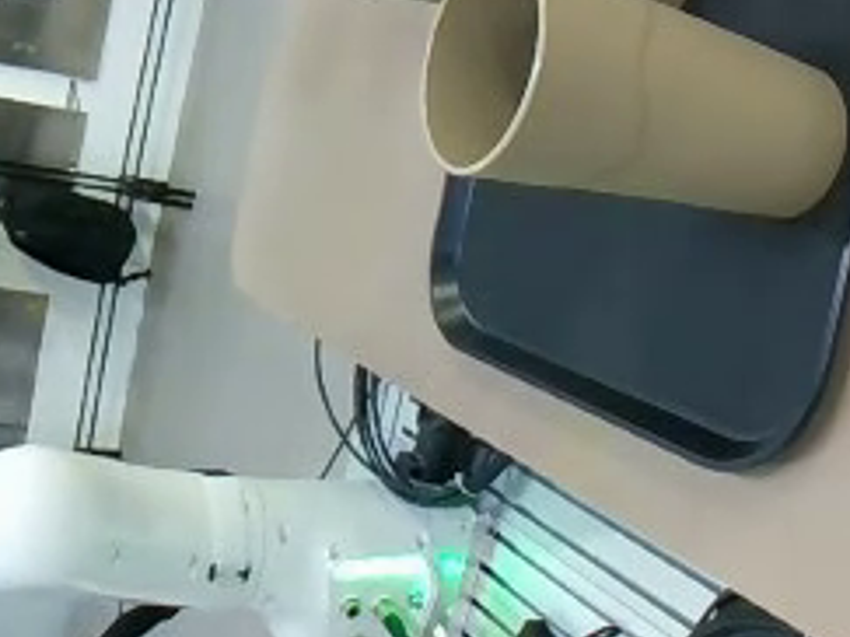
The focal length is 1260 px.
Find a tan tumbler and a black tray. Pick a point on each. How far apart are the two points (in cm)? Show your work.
Tan tumbler: at (578, 85), depth: about 41.7 cm
Black tray: at (687, 323), depth: about 57.0 cm
Gap in the image plane: about 11.0 cm
Depth gap = 57.0 - 41.7 = 15.3 cm
Distance = sqrt(gap in the image plane^2 + depth gap^2) = sqrt(11.0^2 + 15.3^2) = 18.8 cm
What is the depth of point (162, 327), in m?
4.18
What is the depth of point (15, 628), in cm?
438.9
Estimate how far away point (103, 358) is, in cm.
437.4
